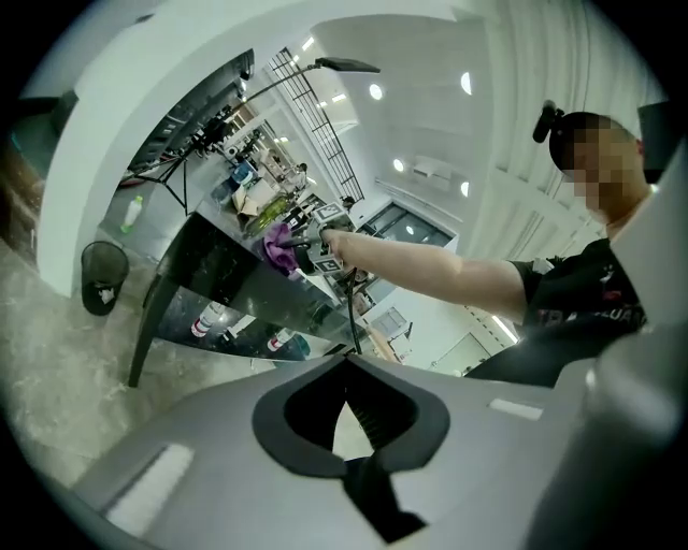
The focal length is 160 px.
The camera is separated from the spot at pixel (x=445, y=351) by 11.8 feet.
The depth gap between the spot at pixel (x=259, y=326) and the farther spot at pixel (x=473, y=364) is 7.7 feet.
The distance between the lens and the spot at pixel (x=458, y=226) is 15.2 feet.
